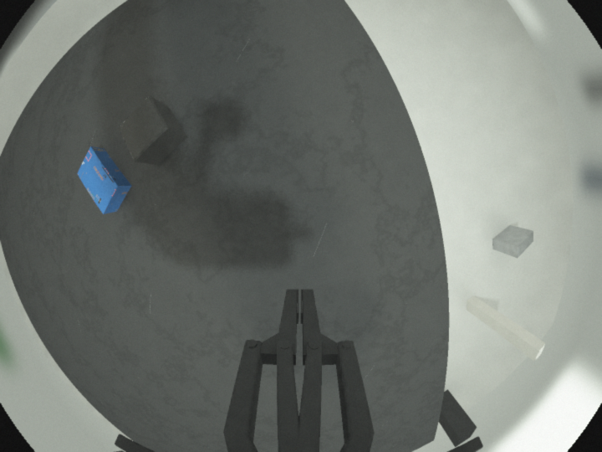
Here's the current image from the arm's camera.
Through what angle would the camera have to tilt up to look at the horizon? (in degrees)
About 79 deg
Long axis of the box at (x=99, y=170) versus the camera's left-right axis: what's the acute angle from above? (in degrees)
About 45 deg
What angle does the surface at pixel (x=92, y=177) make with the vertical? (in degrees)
About 90 deg
